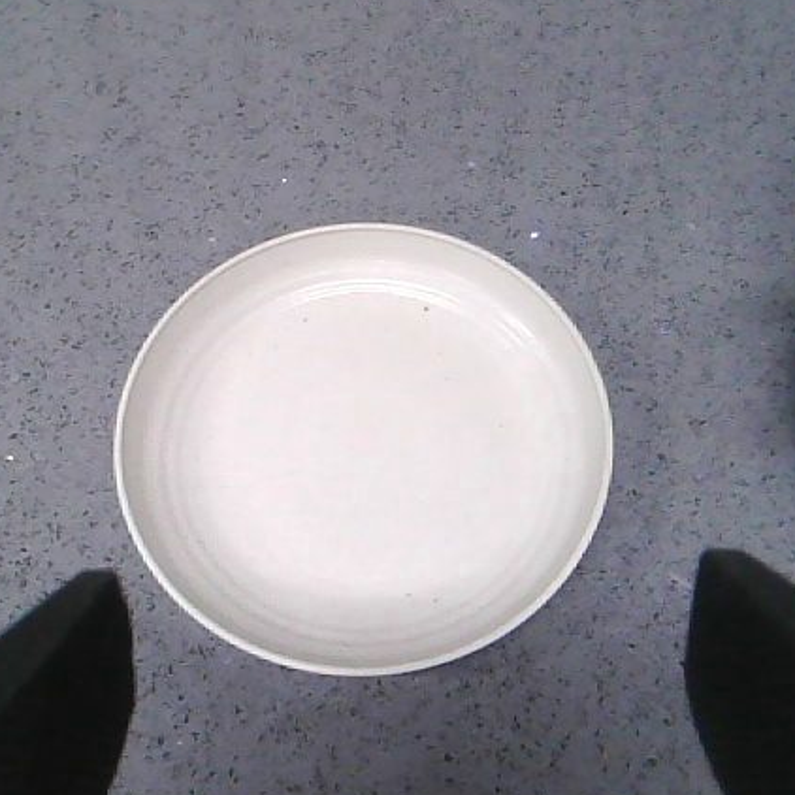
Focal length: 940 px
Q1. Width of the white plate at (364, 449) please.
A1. 0.190 meters

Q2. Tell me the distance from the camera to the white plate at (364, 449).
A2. 0.383 meters

